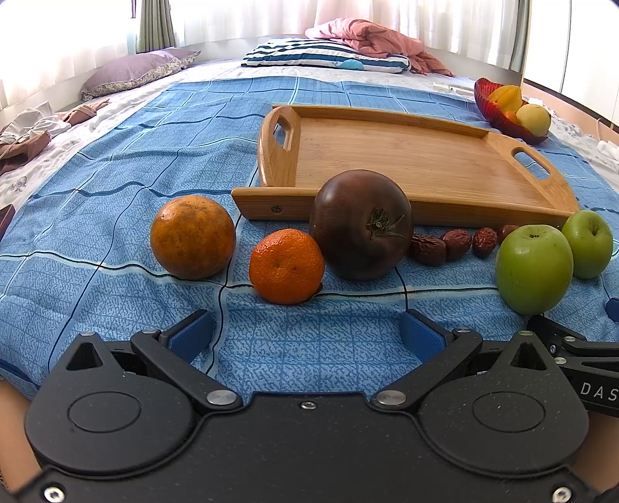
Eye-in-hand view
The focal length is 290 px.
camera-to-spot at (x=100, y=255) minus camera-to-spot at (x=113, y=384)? ~4.8in
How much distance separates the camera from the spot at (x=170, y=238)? ~5.7in
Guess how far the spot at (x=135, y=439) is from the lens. ~1.6in
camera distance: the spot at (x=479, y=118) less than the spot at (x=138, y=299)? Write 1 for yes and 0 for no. 0
